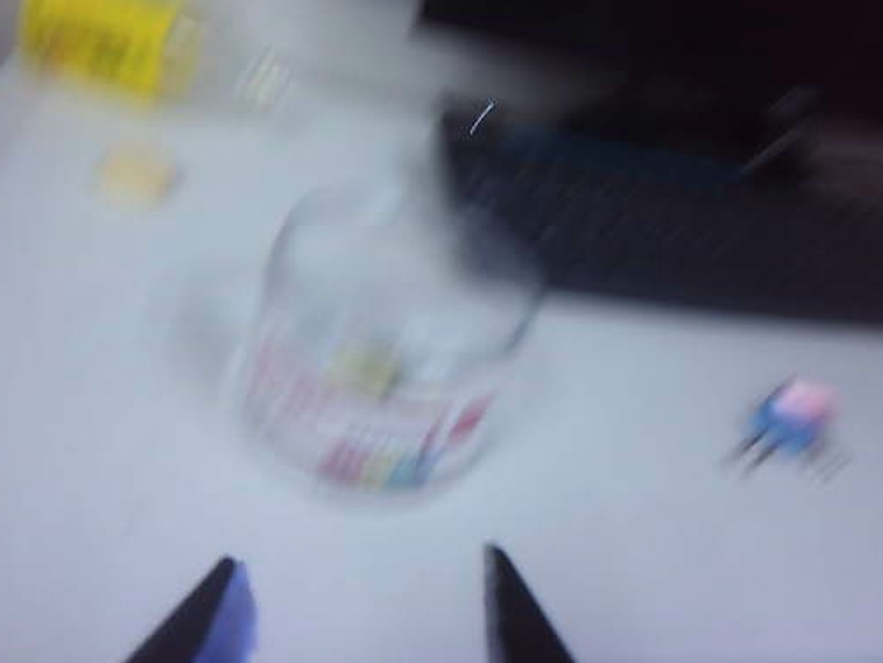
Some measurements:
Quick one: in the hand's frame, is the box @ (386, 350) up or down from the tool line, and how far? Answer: 6.6 centimetres down.
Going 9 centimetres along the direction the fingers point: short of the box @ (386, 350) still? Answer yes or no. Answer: Yes.
